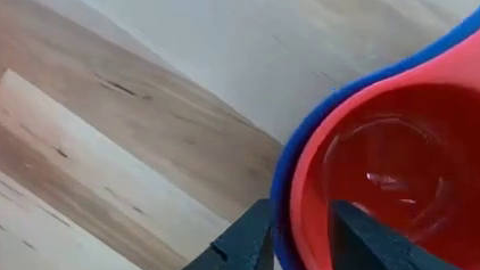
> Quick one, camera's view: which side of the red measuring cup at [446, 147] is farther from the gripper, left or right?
right
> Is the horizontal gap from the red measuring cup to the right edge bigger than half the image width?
no
